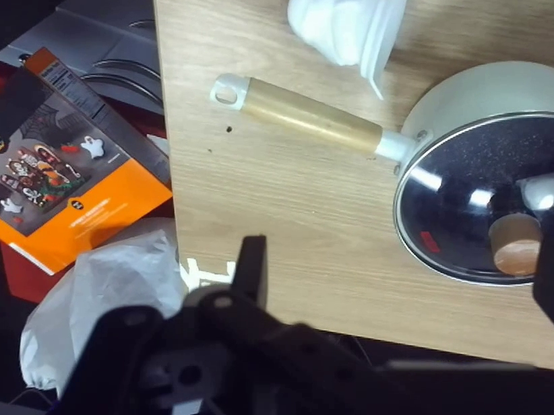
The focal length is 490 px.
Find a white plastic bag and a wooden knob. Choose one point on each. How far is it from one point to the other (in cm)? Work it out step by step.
White plastic bag: at (125, 275), depth ≈ 75.3 cm
Wooden knob: at (515, 231), depth ≈ 33.2 cm
Offset in the image plane ≈ 43.2 cm
Depth offset = 75.3 - 33.2 = 42.1 cm
Straight-line distance = √(offset in the image plane² + depth offset²) = √(43.2² + 42.1²) = 60.3 cm
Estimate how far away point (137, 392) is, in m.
0.09
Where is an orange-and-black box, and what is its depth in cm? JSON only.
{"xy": [50, 172], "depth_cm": 71.9}
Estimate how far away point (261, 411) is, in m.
0.10
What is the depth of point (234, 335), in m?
0.10
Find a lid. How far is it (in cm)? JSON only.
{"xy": [536, 165], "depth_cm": 33.9}
